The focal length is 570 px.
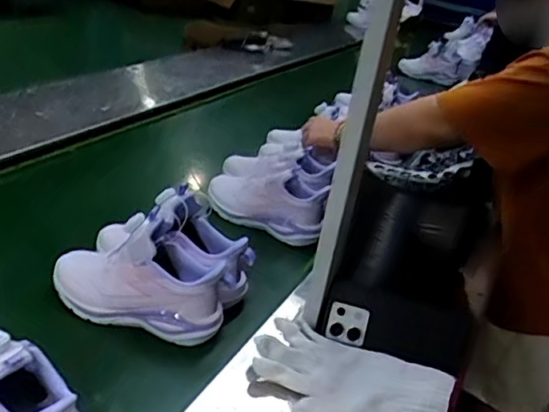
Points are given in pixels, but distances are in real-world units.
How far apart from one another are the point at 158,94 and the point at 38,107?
1.742 feet

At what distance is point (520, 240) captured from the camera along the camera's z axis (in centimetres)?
86.3

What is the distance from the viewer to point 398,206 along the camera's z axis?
678 mm

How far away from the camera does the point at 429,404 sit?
0.58 m

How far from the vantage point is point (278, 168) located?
3.153 feet

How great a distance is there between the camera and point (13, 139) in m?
1.05

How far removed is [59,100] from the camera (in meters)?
1.23

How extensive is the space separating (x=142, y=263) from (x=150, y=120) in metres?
0.76

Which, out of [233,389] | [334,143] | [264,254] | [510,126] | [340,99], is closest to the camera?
[233,389]

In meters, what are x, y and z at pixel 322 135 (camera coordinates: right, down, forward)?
(0.090, -0.132, 1.057)

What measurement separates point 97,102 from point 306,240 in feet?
2.12

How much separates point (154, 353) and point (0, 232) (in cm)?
35.6

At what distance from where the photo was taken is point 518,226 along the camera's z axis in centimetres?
83.9

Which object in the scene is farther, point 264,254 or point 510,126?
point 264,254

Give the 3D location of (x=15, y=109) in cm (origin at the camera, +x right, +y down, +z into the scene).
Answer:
(-54.0, -20.1, 118.3)

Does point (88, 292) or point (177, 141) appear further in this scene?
point (177, 141)

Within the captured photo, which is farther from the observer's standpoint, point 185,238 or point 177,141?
point 177,141

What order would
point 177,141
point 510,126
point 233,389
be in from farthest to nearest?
1. point 177,141
2. point 510,126
3. point 233,389

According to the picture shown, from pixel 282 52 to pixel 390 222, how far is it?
6.034 ft

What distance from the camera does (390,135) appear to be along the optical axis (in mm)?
904

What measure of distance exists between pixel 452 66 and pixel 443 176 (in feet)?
5.87

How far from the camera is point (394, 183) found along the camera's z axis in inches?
26.97

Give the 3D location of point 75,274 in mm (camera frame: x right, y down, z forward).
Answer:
(-247, 85, 705)
